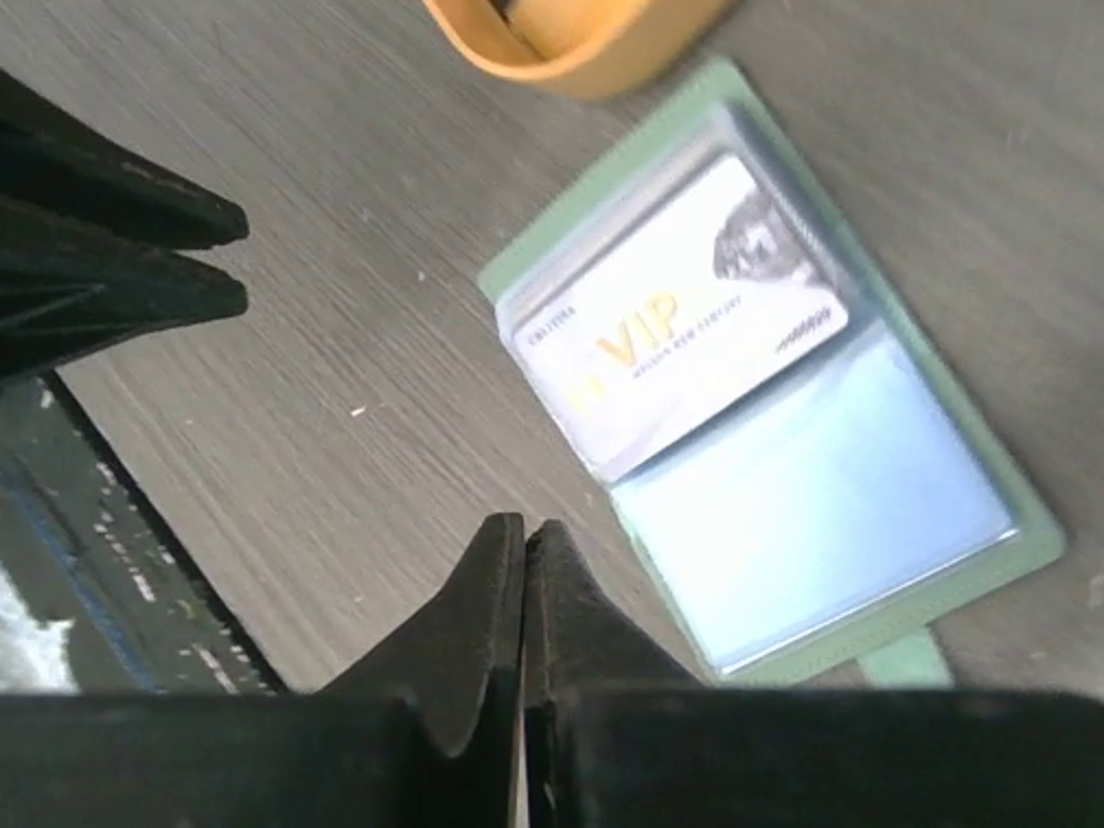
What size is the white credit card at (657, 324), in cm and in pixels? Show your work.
Physical span ≈ 8.7 cm
Opposite edges: (543, 402), (795, 232)
Apparent span = √((795 − 543)² + (402 − 232)²) = 304 px
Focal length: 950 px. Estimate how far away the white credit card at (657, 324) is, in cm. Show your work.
Depth = focal length × physical span ÷ apparent span = 950 × 8.7 ÷ 304 = 27.2 cm
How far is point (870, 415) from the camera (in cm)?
24.6
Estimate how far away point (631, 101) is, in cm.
28.6
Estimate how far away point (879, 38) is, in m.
0.246
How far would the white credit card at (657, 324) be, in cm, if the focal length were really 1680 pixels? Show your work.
Depth = focal length × physical span ÷ apparent span = 1680 × 8.7 ÷ 304 = 48.1 cm
